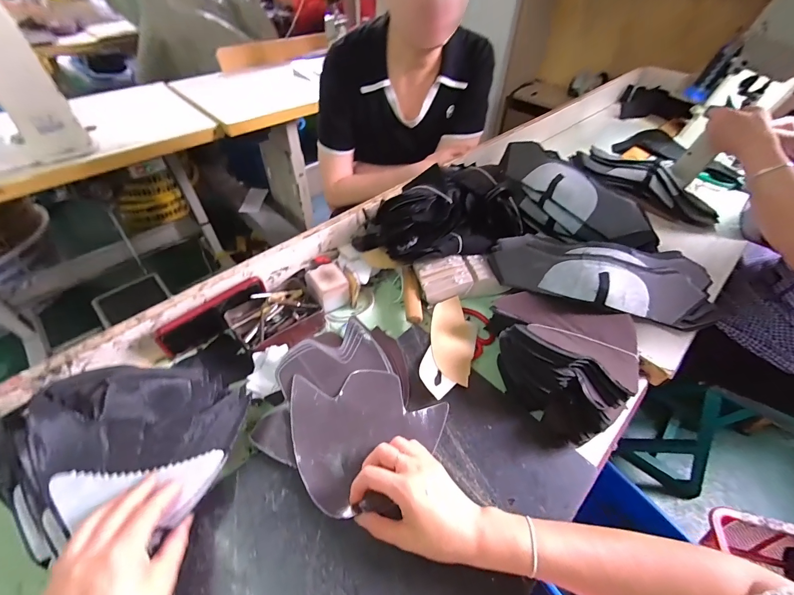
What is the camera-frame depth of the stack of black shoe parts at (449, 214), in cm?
60.2
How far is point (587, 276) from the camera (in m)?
0.477
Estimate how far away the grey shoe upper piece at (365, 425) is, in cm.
41.3
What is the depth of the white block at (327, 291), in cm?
55.8
